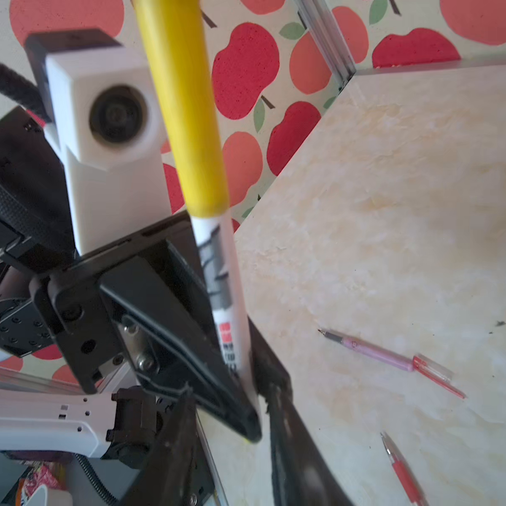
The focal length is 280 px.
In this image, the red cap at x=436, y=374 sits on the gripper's right.
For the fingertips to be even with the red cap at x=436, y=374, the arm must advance 14 cm.
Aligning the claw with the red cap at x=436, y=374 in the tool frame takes 22 cm to the right and 17 cm down.
